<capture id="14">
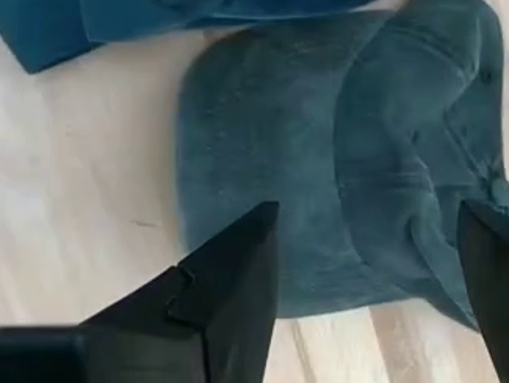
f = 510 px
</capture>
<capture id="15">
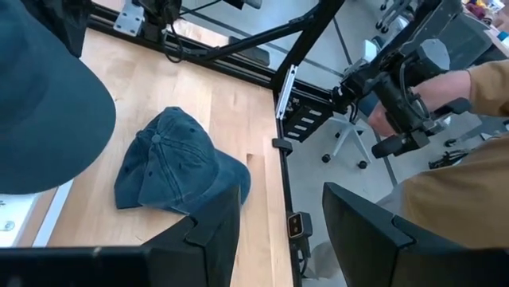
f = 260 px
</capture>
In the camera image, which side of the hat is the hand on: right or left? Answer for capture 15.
Right.
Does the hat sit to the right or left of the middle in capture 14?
Right.
